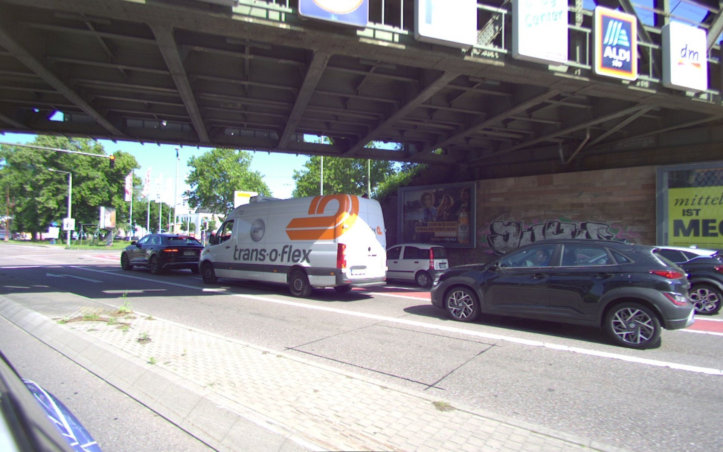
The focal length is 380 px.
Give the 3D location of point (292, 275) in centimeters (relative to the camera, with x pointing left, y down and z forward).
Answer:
(170, 134, 1012)

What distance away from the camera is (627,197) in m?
13.2

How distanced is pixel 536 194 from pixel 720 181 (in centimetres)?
530

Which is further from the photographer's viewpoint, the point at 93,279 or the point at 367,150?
the point at 367,150

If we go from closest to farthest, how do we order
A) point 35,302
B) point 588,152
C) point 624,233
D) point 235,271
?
point 35,302 → point 235,271 → point 624,233 → point 588,152

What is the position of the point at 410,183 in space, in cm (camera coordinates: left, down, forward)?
(-270, -200, 1865)

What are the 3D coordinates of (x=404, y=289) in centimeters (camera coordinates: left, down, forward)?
(-163, 211, 1261)

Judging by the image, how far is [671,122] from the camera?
39.5ft

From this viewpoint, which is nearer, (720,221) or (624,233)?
(720,221)

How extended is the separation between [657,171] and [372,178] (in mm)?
22198

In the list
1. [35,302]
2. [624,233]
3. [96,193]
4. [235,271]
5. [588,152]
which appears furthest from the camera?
[96,193]

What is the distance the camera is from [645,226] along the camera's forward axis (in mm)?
12838

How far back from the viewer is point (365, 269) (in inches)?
369

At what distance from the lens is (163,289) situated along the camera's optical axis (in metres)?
10.9

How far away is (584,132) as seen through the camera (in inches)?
560

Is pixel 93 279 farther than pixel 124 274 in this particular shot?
No

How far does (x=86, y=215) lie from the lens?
72698mm

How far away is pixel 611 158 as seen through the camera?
587 inches

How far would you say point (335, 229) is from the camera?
29.6ft

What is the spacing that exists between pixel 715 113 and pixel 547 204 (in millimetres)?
5369

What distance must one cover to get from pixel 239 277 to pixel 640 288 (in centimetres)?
959

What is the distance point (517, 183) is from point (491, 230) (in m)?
2.15

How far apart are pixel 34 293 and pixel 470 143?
1466 centimetres
